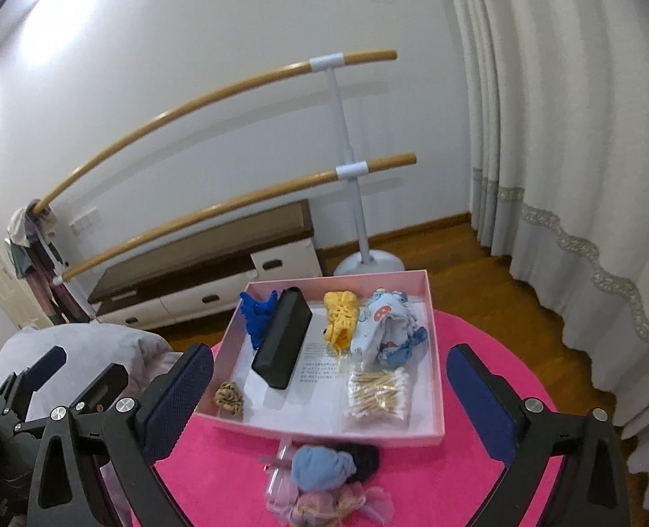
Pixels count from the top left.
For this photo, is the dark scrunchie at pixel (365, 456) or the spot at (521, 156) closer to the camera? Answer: dark scrunchie at pixel (365, 456)
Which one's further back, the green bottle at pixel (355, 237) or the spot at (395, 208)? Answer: Not in view
